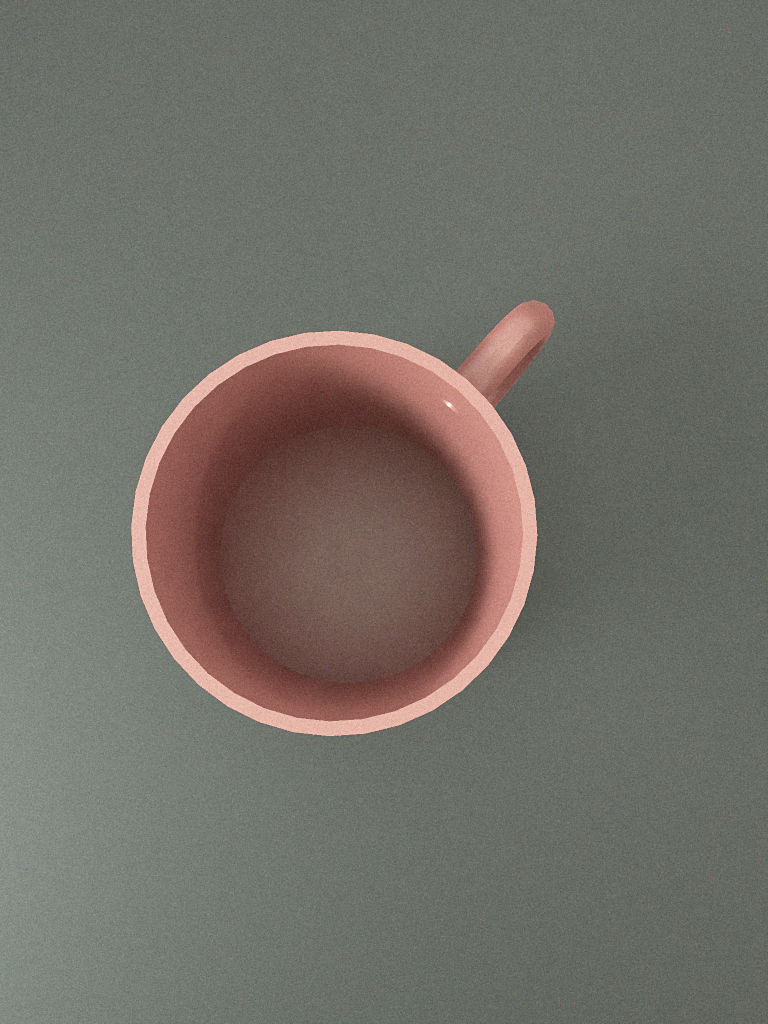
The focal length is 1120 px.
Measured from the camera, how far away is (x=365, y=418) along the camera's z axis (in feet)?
1.090

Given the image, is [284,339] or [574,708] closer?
[284,339]

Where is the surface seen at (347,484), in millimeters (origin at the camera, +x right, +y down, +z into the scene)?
(-11, -9, 347)

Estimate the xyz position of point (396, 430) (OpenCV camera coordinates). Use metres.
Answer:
(0.004, -0.025, 0.341)

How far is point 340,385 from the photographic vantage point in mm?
284

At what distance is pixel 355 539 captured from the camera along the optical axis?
346 millimetres

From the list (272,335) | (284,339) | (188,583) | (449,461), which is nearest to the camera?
(284,339)

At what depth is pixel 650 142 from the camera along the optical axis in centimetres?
36.0

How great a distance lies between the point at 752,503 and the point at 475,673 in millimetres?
156

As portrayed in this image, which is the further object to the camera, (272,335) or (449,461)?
(272,335)

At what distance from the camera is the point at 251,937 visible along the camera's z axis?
0.340 m

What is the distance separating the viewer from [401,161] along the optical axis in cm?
36.0

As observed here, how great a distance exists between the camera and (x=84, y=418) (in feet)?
1.157

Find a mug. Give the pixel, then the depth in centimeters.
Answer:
[341, 526], 34.6 centimeters

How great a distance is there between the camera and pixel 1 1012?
0.338 meters

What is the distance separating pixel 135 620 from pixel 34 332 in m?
0.097

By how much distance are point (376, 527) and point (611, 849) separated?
0.122 meters

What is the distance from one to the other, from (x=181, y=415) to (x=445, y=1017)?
0.686 ft
